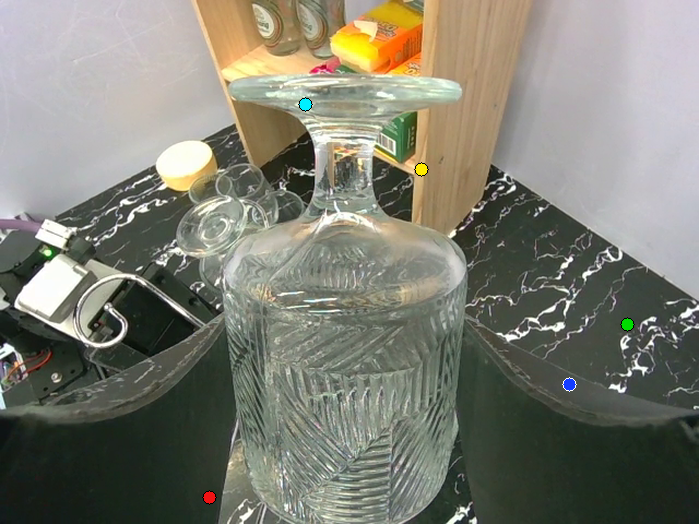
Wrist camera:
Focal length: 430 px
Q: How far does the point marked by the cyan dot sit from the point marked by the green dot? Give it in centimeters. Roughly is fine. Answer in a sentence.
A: From the point marked by the green dot to the point marked by the cyan dot it is 66cm.
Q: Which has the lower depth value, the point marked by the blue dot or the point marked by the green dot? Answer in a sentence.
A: Between the point marked by the blue dot and the point marked by the green dot, the one more in the foreground is the point marked by the blue dot.
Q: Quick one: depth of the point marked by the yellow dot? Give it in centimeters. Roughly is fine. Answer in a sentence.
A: From where the picture was taken, the point marked by the yellow dot is about 51cm away.
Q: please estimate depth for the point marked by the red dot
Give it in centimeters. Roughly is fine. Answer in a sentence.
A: Measured from the camera, the point marked by the red dot is 11cm away.
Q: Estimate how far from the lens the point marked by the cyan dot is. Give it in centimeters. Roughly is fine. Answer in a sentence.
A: The range from the camera to the point marked by the cyan dot is 10cm.
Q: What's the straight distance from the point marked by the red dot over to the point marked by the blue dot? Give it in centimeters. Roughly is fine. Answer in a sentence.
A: The actual distance between the point marked by the red dot and the point marked by the blue dot is close to 9cm.
